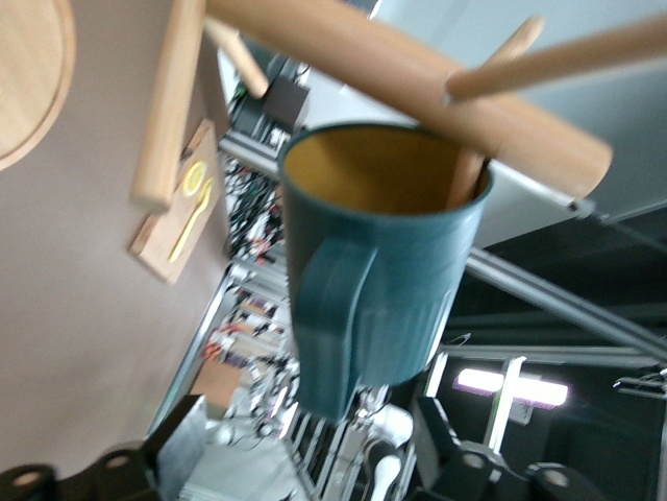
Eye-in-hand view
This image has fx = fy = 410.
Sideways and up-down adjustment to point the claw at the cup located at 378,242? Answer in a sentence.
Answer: You point straight at the cup located at 378,242 after moving 1.0 inches to the right and 2.7 inches up.
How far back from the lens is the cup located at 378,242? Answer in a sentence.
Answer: Judging by eye, the cup located at 378,242 is 5.3 inches from the camera.
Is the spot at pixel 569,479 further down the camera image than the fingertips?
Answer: Yes.
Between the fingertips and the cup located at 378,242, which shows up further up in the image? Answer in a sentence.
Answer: In the image, the cup located at 378,242 appears further up.
